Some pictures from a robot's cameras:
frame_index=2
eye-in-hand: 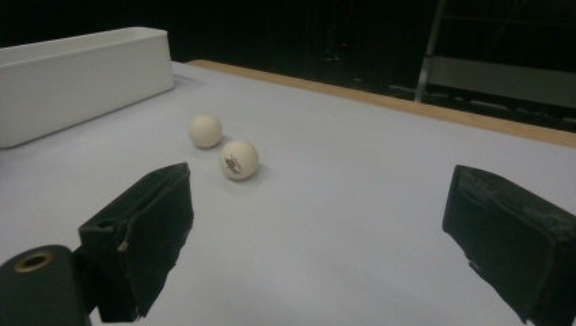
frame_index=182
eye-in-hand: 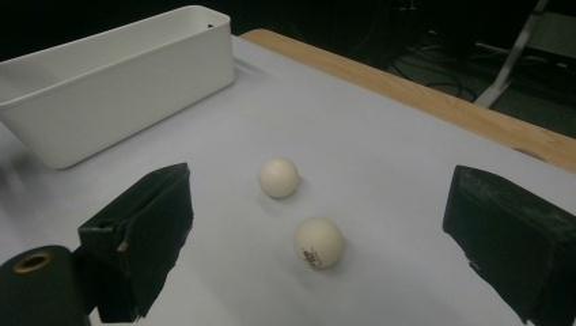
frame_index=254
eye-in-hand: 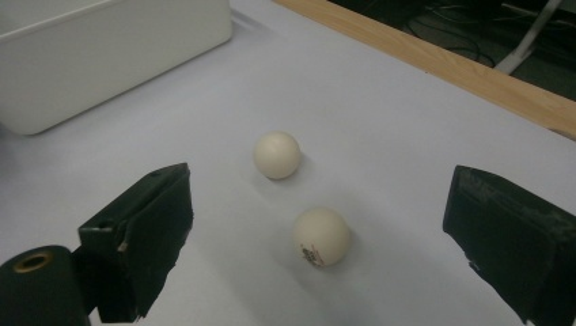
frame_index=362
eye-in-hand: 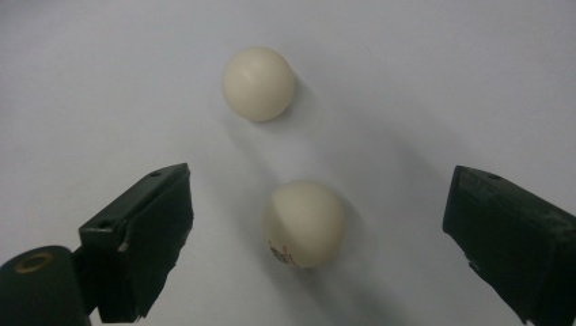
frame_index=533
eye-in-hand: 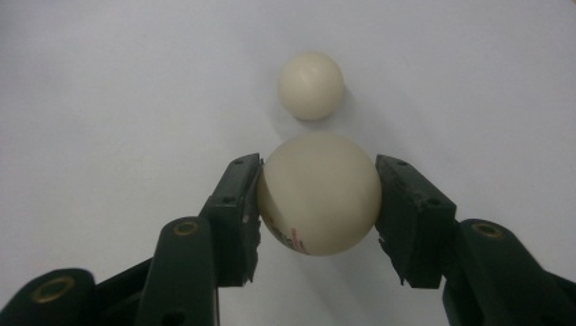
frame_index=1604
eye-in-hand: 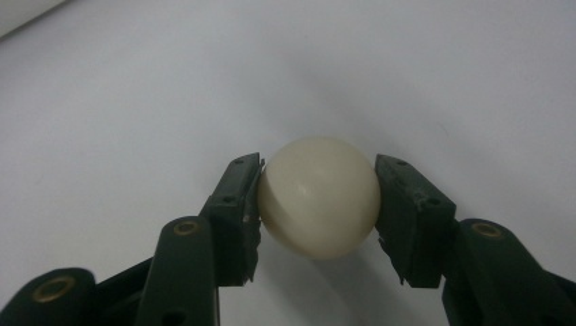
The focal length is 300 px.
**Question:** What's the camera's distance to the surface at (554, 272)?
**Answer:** 124 millimetres.

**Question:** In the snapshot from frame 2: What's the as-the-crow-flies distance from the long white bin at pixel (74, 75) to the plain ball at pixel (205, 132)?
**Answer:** 208 millimetres.

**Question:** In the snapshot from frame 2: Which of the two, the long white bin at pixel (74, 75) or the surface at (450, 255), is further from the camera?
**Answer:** The long white bin at pixel (74, 75).

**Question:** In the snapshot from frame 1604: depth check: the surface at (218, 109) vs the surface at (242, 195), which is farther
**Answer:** The surface at (218, 109).

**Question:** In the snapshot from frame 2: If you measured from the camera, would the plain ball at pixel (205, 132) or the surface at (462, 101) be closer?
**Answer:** The plain ball at pixel (205, 132).

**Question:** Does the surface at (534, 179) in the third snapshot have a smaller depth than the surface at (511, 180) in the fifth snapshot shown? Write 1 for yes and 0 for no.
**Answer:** 0

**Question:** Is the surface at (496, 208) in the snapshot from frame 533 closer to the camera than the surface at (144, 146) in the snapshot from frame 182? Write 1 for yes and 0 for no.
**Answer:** 1

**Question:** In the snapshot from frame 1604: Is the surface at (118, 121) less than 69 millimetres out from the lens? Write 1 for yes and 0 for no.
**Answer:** 0

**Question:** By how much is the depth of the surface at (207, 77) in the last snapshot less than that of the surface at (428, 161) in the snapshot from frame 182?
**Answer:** 162 millimetres.

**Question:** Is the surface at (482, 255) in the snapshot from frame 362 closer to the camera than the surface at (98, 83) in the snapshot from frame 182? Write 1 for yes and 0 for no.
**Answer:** 1

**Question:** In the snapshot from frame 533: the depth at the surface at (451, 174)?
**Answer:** 190 millimetres.

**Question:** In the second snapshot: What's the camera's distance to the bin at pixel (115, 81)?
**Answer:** 318 millimetres.

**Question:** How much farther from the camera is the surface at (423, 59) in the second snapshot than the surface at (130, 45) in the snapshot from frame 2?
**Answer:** 1407 millimetres.

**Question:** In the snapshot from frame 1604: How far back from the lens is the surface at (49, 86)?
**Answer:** 165 millimetres.

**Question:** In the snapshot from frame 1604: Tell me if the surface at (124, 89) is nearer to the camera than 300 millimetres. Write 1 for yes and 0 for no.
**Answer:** 1

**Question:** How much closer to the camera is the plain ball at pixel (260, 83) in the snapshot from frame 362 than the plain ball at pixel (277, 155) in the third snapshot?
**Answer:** 85 millimetres.

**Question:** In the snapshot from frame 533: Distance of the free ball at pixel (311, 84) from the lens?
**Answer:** 160 millimetres.

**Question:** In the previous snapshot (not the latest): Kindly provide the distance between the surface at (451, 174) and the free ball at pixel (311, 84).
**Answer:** 109 millimetres.

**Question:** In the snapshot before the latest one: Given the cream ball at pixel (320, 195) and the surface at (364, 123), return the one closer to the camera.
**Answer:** The cream ball at pixel (320, 195).

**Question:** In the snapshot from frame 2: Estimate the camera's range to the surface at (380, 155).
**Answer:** 339 millimetres.

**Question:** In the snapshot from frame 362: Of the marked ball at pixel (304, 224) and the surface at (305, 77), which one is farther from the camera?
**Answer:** The surface at (305, 77).

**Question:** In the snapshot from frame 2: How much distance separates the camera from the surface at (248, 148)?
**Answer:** 291 millimetres.

